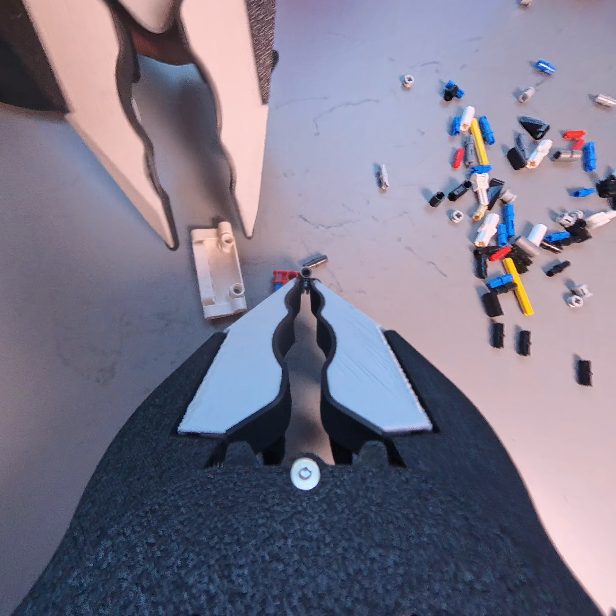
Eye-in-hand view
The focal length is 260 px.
- 3D distance between the spot at [426, 222] and the spot at [396, 95] (cm): 11
- distance camera to the spot at [426, 222] (cm): 18
- camera-to-spot at [244, 296] distance (cm): 16
- farther object (the spot at [443, 286] | the spot at [396, 95]): spot at [396, 95]
